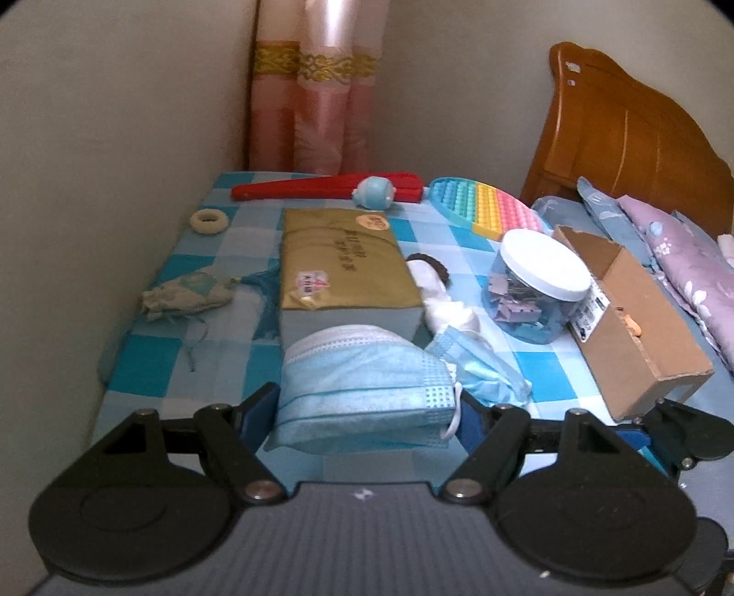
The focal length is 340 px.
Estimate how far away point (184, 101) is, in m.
0.271
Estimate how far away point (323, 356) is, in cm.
13.5
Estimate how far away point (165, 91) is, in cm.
22.4
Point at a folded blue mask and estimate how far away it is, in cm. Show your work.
Location: (367, 390)
Endpoints: (281, 388), (456, 380)
Span in pixels = √((456 − 281)² + (388 − 380)²) = 175 px
Physical span ≈ 6.8 cm
Distance from the camera = focal length × physical span ÷ span in pixels = 340 × 6.8 ÷ 175 = 13.2 cm
